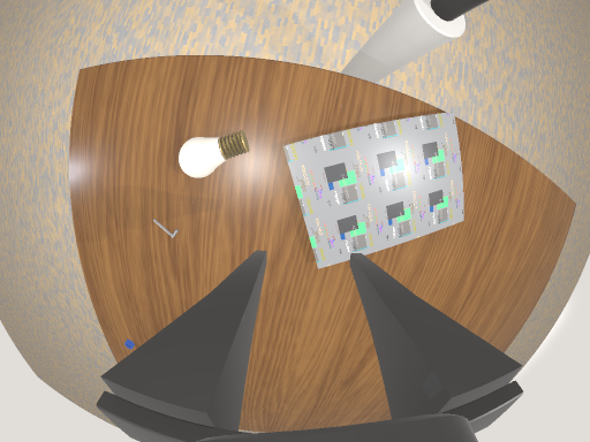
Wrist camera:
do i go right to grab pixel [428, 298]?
Yes
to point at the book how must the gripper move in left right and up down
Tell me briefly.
Move the gripper 86 millimeters right and 26 millimeters up.
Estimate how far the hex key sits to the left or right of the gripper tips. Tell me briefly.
Maybe 180 millimeters left.
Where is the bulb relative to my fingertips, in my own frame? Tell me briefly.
The fingertips need to go 93 millimeters left, 61 millimeters up and 99 millimeters forward.
